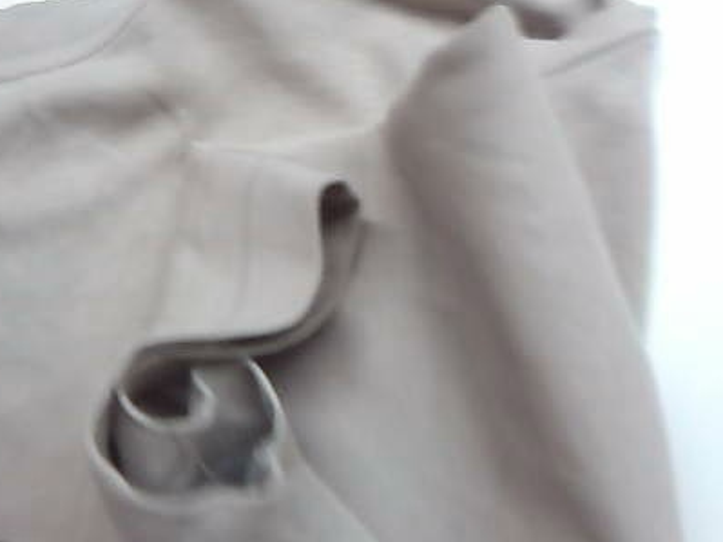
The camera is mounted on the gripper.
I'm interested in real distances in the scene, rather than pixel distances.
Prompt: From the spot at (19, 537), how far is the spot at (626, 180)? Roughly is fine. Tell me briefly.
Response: About 7in, straight-line.

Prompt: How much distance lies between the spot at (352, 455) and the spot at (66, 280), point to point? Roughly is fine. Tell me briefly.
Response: About 4in, straight-line.

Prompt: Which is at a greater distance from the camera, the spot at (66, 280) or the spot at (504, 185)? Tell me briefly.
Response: The spot at (66, 280) lies farther out.

